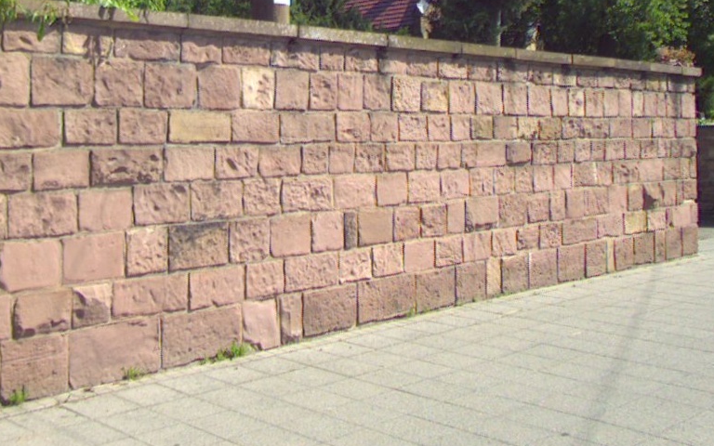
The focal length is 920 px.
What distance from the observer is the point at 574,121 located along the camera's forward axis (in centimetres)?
857

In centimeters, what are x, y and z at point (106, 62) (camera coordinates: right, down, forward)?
(-133, -82, 472)

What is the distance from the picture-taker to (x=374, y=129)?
253 inches

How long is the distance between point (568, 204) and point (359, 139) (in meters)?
2.84

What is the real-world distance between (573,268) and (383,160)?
9.15ft

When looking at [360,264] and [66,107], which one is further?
[360,264]

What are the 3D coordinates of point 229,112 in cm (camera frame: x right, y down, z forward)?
(-76, -63, 541)

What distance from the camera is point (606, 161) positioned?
9054 mm

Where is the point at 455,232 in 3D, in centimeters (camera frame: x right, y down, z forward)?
(71, 6, 724)

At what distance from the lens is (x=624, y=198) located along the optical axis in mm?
9311

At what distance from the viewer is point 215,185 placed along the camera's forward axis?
5.35 m

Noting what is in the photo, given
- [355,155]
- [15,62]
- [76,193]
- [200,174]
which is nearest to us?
[15,62]

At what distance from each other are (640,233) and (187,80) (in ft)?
19.1

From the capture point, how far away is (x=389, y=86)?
6.56 metres

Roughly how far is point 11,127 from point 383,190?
2.92m

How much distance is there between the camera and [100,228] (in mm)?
4737

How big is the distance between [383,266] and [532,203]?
6.50ft

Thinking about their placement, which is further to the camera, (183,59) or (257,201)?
(257,201)

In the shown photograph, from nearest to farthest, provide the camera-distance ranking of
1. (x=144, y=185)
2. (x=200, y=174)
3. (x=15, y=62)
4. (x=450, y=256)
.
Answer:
1. (x=15, y=62)
2. (x=144, y=185)
3. (x=200, y=174)
4. (x=450, y=256)

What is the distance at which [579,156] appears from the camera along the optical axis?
866cm

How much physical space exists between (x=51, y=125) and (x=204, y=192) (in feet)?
3.58

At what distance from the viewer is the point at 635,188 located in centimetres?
948

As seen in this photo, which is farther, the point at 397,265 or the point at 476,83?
the point at 476,83
